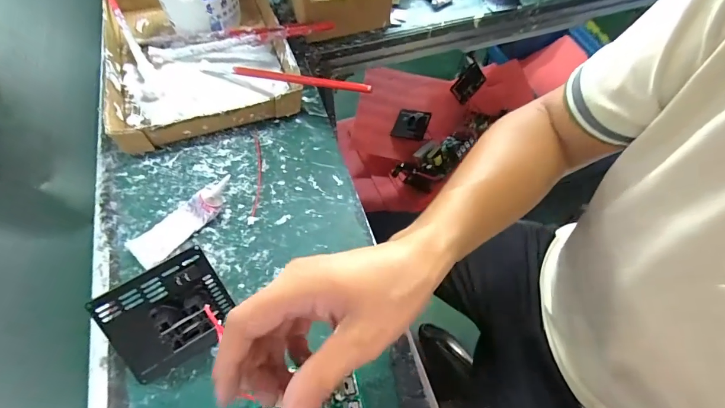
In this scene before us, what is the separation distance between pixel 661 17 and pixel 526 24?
424 mm

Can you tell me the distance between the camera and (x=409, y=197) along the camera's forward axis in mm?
1004

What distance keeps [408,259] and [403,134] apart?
846mm

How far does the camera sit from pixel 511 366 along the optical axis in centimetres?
46.4

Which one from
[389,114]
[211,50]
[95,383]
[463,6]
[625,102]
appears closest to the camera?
[625,102]

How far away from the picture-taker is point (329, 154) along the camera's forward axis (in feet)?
1.493

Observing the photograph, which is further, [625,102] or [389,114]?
[389,114]

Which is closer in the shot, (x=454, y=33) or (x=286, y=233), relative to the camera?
(x=286, y=233)

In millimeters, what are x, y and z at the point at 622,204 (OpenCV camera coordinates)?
(211, 0, 295)

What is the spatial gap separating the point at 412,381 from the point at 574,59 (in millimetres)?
1476

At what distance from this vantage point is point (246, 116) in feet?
1.533

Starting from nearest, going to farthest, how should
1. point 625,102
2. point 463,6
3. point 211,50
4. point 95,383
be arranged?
point 625,102 → point 95,383 → point 211,50 → point 463,6

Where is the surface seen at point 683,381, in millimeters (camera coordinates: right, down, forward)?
(231, 128, 262)

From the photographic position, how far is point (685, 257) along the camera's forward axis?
24.3 centimetres

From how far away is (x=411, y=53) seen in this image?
2.044 ft

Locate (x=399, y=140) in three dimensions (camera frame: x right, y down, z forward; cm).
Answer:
(10.5, -18.0, 102.9)

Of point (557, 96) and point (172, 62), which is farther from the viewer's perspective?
point (172, 62)

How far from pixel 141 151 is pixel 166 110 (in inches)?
2.72

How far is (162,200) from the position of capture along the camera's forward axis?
0.419 metres

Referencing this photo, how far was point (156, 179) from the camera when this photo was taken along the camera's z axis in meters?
0.433

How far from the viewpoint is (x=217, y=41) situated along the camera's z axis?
0.532m

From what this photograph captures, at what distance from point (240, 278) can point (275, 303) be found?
7.89 inches

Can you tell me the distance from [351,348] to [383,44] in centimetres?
50.8
